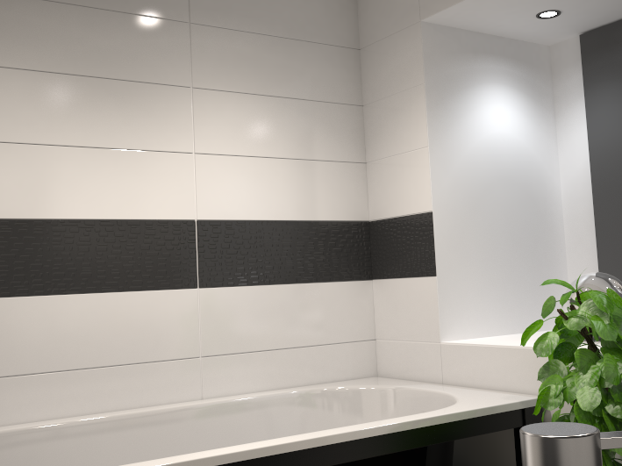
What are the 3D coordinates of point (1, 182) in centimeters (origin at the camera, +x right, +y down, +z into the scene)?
(-112, -18, 282)

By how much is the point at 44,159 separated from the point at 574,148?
2410 millimetres

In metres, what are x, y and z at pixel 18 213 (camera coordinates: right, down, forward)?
(-1.06, -0.07, 2.85)

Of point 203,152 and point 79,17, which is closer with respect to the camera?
point 79,17

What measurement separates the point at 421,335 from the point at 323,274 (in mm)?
520

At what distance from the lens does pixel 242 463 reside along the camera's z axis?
85.1 inches

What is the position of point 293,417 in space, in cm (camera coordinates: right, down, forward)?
(-7, 77, 328)

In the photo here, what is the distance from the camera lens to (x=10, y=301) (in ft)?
9.22

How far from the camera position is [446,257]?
3348 millimetres

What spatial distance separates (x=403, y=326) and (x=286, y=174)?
0.86 m

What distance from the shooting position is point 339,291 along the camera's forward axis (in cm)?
358

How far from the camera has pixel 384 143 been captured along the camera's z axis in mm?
3603

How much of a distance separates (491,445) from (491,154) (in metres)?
1.30

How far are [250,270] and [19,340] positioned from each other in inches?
38.2

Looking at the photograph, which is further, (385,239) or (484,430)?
(385,239)

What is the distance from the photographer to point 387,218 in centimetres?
359

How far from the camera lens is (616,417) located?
7.32 ft

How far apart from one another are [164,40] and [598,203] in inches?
81.9

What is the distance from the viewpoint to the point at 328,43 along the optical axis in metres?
3.66

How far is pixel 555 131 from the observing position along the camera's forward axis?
3.81 m

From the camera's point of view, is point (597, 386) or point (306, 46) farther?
point (306, 46)

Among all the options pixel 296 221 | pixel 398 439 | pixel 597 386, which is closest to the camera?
pixel 597 386

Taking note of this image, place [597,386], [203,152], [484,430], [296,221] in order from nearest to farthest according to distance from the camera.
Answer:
1. [597,386]
2. [484,430]
3. [203,152]
4. [296,221]
